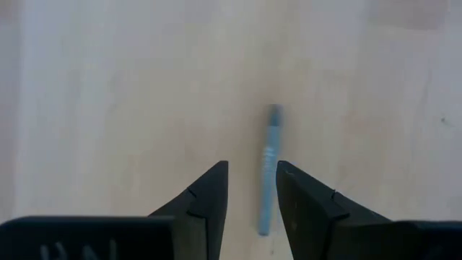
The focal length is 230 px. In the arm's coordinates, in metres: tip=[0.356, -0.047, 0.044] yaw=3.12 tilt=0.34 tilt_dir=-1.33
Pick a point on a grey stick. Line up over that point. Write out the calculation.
Grey stick: at (268, 170)
Going straight down, the gripper lands at: (255, 158)
Offset right in the picture ≈ 0.009 m
Offset up in the picture ≈ -0.008 m
Picture right, in the arm's axes = (cos(yaw), sin(yaw)) = (cos(3.12), sin(3.12)) = (-1.000, 0.022)
Picture up, in the arm's axes = (-sin(yaw), cos(yaw)) = (-0.022, -1.000)
Move = offset right × picture right + offset up × picture up = 0.009 × (-1.000, 0.022) + (-0.008) × (-0.022, -1.000) = (-0.009, 0.008) m
Goal = tip + move = (0.356, -0.047) + (-0.009, 0.008) = (0.347, -0.039) m
Distance to move = √((-0.009)² + 0.008²) = 0.012 m
Already lined up (within 0.02 m)? 0.012 < 0.02, so yes
